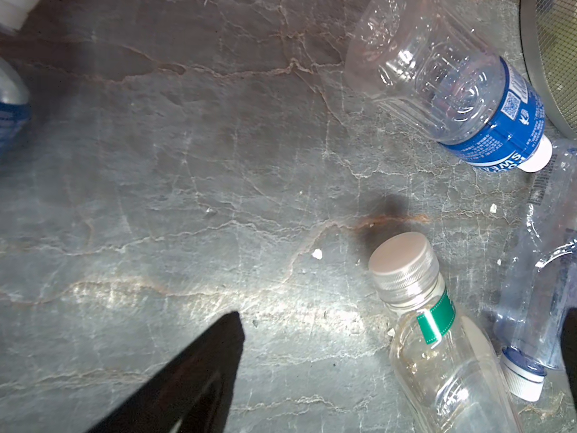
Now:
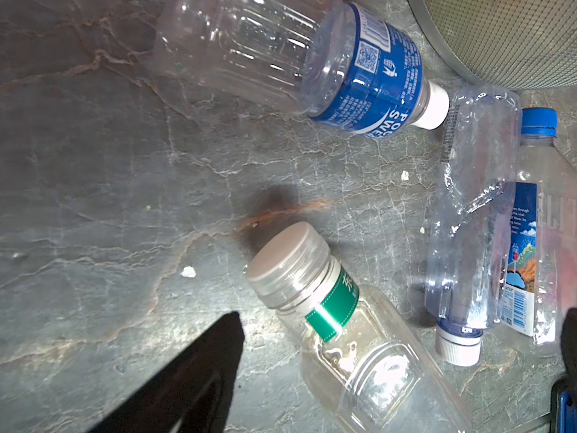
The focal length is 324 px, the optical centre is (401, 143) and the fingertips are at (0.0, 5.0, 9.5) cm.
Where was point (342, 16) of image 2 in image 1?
[498, 68]
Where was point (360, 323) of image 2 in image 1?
[456, 335]
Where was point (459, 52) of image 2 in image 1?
[563, 106]
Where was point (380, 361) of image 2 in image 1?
[467, 373]
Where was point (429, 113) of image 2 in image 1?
[534, 159]
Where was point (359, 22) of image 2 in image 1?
[508, 75]
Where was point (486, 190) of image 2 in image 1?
[576, 240]
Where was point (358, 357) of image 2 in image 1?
[452, 364]
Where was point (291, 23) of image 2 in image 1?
[466, 70]
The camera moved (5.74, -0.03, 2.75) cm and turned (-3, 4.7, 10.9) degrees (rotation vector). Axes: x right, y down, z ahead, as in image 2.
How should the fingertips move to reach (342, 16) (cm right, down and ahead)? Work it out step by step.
Match in image 1: (498, 68)
Lens distortion: small
Without the rotation = (498, 68) rotated by (3, -4.7, -10.9) degrees = (454, 37)
Parallax in x = 454 - 342 = 112 px
Pixels from centre = 454 - 401 = 53 px
Depth = (focal length * move right - pixels from centre * move ahead) / parallax = (324 * 5.74 - 53 * 2.75) / 112 = (1859.76 - 145.75) / 112 = 1714.01 / 112 = 15.3 cm
Right of the camera: about -2.8 cm
Down from the camera: about -5.7 cm
Offset = (right, down, depth) - fingertips = (-2.8, -5.7, 15.3) - (0.0, 5.0, 9.5) = (-2.8, -10.7, 5.8) cm
Is that point where the fingertips would close? no
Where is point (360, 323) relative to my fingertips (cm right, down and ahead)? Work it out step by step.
Match in image 1: (456, 335)
Lens distortion: small
Without the rotation = (456, 335) rotated by (3, -4.7, -10.9) degrees = (460, 300)
Parallax in x = 460 - 360 = 100 px
Pixels from centre = 460 - 401 = 59 px
Depth = (focal length * move right - pixels from centre * move ahead) / parallax = (324 * 5.74 - 59 * 2.75) / 100 = (1859.76 - 162.25) / 100 = 1697.51 / 100 = 17.0 cm
Right of the camera: about -2.2 cm
Down from the camera: about 8.9 cm
Offset = (right, down, depth) - fingertips = (-2.2, 8.9, 17.0) - (0.0, 5.0, 9.5) = (-2.2, 3.9, 7.5) cm
Is that point where the fingertips would close? no
